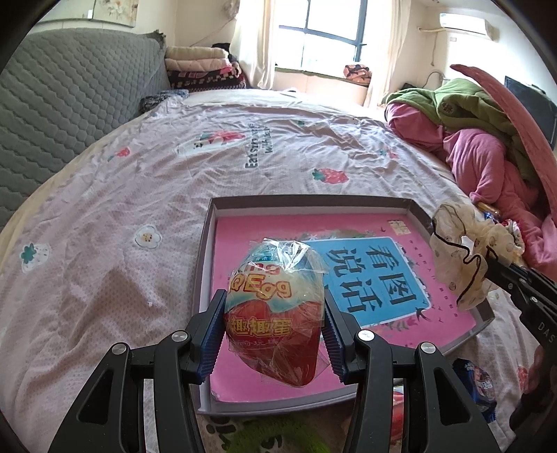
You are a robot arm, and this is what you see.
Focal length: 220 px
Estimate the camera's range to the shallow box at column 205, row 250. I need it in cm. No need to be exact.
about 20 cm
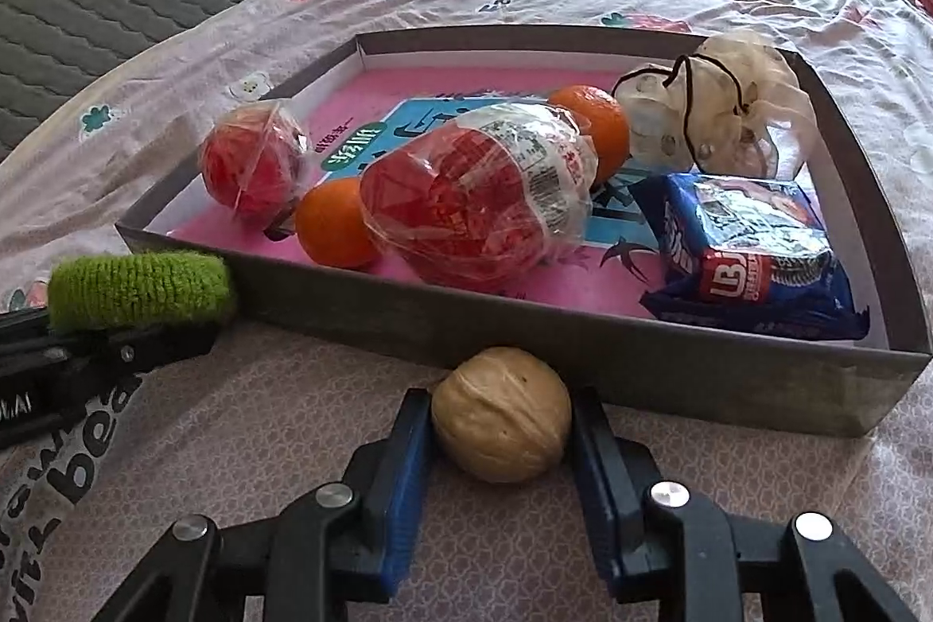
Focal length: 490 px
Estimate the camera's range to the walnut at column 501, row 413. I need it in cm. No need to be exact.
about 10 cm
